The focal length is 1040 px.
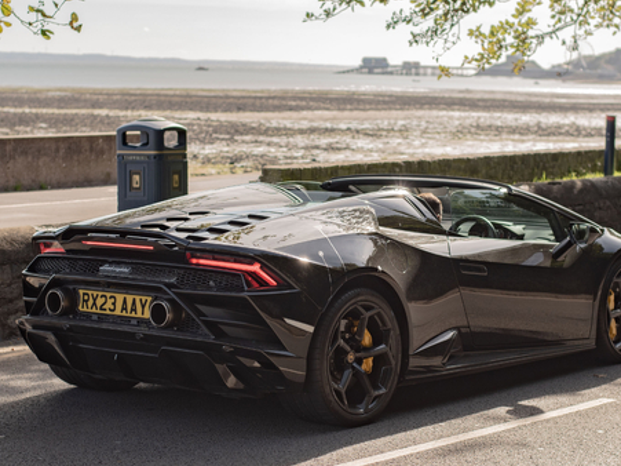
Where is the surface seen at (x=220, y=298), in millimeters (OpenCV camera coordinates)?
(-419, 307, 4921)

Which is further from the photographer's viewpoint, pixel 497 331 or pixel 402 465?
pixel 497 331

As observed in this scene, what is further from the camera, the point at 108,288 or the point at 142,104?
the point at 142,104

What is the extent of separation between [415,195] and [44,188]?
13427 mm

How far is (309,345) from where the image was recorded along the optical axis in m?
5.05

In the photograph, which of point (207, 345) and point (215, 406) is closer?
point (207, 345)

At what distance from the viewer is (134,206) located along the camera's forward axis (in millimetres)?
10050

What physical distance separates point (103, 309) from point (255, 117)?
44.0 meters

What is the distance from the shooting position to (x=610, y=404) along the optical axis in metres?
5.86

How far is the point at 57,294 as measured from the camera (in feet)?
17.6

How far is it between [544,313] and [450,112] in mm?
53606

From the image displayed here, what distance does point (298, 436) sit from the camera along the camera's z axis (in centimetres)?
527

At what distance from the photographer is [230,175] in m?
20.6

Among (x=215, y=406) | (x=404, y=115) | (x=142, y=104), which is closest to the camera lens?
(x=215, y=406)

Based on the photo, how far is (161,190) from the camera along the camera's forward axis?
32.7 ft

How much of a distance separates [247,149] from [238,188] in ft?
76.8

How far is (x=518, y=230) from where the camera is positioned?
21.6ft

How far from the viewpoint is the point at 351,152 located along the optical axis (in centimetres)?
2910

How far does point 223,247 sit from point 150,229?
46cm

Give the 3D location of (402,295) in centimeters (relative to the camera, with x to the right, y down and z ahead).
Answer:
(48, 33, 547)

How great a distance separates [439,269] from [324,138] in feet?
96.0

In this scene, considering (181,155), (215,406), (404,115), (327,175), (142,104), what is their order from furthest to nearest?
(142,104)
(404,115)
(327,175)
(181,155)
(215,406)

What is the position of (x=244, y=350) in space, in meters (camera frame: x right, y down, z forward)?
(-0.31, 0.55, 4.91)
